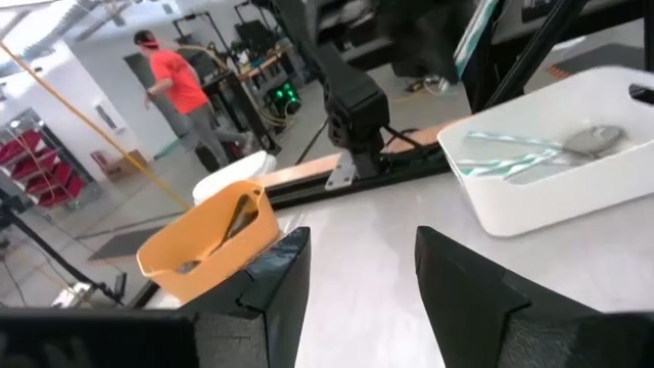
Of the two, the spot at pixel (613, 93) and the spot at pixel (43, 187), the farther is the spot at pixel (43, 187).
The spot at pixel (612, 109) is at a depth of 353 mm.
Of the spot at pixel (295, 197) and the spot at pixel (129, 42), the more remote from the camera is the spot at pixel (129, 42).
